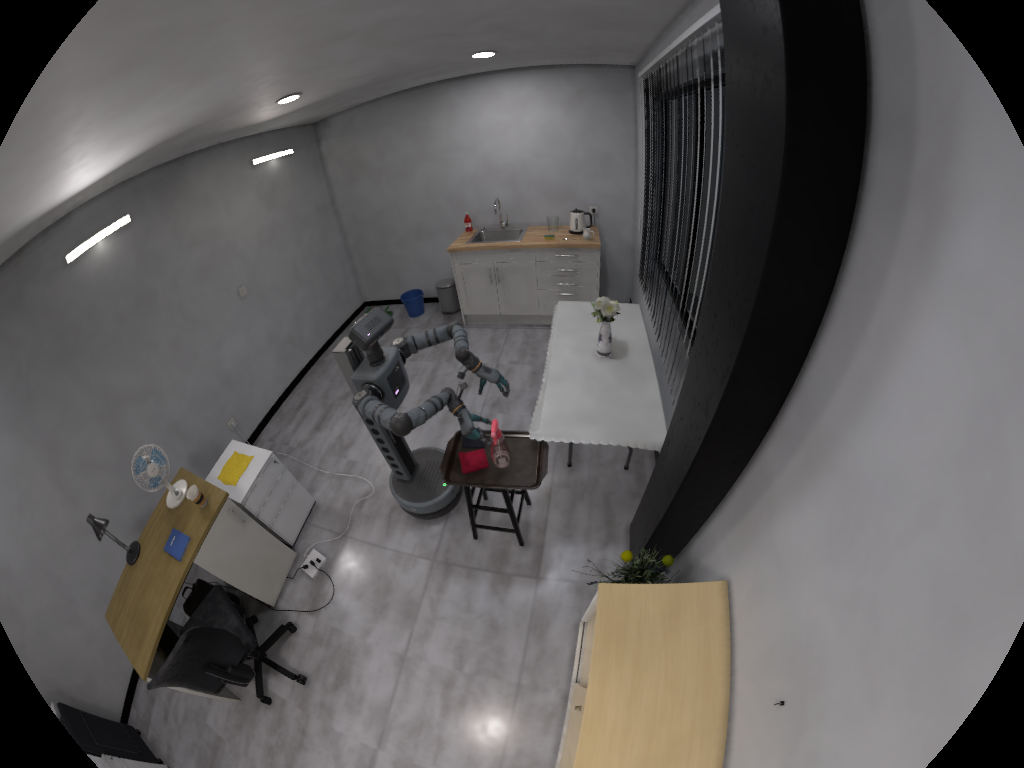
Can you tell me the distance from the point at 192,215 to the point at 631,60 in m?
3.813

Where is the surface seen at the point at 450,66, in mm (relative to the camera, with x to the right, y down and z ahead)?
(-499, -2579, 1876)

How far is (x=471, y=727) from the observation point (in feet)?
3.334

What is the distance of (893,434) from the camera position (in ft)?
0.973

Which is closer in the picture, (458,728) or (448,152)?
(458,728)

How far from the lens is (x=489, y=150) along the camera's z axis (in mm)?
2792

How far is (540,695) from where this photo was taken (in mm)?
1135

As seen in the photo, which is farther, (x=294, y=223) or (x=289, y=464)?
(x=294, y=223)

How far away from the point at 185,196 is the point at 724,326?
346.5 centimetres

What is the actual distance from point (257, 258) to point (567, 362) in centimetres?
297.4

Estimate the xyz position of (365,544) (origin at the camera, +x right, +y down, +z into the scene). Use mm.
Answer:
(-917, 1004, 1831)

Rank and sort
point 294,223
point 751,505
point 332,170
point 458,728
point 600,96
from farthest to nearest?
point 332,170 > point 294,223 > point 600,96 > point 458,728 > point 751,505

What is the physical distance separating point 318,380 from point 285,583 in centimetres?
214.0

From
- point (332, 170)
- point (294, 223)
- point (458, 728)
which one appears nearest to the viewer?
point (458, 728)

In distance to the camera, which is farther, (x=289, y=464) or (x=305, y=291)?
(x=305, y=291)

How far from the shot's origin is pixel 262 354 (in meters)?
2.659

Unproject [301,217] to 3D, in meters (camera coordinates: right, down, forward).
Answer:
(-2.283, -1.806, 2.891)

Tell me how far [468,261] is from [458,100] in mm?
1693

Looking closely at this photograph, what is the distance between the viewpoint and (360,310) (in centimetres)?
421.2

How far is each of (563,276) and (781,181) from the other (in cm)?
271.1

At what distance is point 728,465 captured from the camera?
871mm

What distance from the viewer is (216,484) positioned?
149.8cm

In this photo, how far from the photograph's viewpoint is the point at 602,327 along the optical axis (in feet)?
5.622
